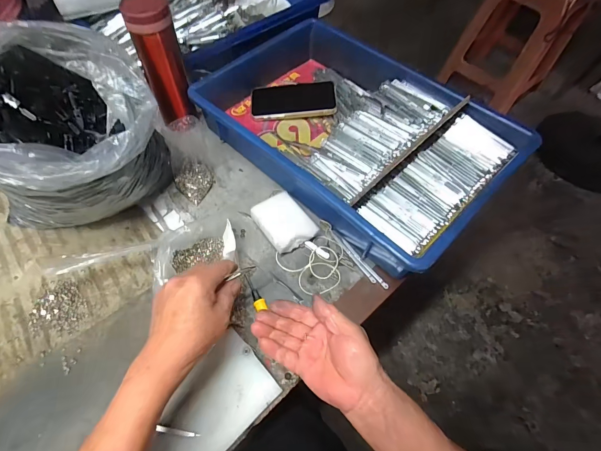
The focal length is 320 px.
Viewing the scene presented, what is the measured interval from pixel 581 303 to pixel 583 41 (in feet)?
3.504

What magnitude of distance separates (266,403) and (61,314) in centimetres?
27.6

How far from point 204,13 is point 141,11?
20.8cm

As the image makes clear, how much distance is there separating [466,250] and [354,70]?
2.645 feet

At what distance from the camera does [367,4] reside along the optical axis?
1.888m

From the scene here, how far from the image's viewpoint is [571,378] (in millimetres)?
937

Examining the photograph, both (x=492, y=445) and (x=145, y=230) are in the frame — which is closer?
(x=145, y=230)

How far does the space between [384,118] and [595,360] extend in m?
1.005

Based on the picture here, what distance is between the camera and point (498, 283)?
1.129 meters

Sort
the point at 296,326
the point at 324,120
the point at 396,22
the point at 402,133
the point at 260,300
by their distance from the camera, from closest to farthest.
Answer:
the point at 296,326 → the point at 260,300 → the point at 402,133 → the point at 324,120 → the point at 396,22

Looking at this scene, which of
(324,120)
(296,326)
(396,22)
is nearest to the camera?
(296,326)

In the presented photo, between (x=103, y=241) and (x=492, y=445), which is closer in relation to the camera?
(x=103, y=241)

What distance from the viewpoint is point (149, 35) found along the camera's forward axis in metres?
0.412

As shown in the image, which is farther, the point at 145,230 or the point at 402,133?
the point at 402,133

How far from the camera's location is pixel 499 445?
0.819 meters

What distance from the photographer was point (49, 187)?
0.283 meters

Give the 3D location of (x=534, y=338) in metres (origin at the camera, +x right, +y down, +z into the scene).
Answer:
(0.698, 0.344, 1.009)

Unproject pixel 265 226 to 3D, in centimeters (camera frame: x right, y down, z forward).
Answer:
(-4.9, 0.3, 43.1)

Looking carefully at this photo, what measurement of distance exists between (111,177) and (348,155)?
31.9 cm

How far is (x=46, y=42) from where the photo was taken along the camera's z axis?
30.7 cm

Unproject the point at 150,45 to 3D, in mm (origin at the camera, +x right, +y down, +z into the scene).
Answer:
(-201, -237, 421)

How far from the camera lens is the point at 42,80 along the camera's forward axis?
33.3 cm

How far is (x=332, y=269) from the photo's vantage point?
42.4 centimetres
